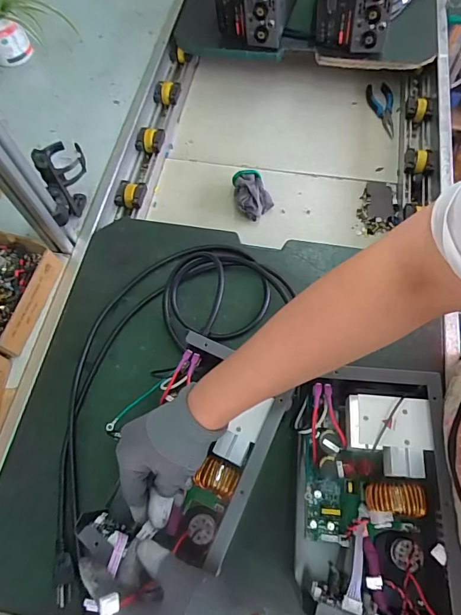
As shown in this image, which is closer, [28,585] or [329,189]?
[28,585]

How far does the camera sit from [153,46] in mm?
931

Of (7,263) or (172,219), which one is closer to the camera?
(7,263)

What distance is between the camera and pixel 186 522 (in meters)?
0.467

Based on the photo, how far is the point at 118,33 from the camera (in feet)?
3.135

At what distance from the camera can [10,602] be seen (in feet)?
1.687

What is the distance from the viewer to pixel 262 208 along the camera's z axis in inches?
31.97

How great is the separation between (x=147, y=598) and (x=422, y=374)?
0.338m

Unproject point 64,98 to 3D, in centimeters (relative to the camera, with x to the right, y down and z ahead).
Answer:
(-36.2, -45.6, 89.4)

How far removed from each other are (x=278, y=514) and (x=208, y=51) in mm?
960

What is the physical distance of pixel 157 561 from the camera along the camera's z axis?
361mm

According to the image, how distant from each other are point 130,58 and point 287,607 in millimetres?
1062

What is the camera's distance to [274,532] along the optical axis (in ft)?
1.771

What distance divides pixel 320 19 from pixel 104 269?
686 millimetres

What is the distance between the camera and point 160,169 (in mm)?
889

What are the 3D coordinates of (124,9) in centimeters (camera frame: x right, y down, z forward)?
(-25.5, -71.9, 98.7)

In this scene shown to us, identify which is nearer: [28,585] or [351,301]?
[351,301]

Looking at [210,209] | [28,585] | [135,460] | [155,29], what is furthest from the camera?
[155,29]

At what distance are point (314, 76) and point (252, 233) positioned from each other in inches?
18.26

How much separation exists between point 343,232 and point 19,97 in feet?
2.471

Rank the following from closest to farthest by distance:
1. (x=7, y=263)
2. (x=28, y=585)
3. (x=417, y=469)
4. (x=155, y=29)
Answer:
(x=417, y=469)
(x=28, y=585)
(x=7, y=263)
(x=155, y=29)

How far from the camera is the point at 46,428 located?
23.30 inches

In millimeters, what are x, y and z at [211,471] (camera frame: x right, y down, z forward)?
(-21, 177, 442)
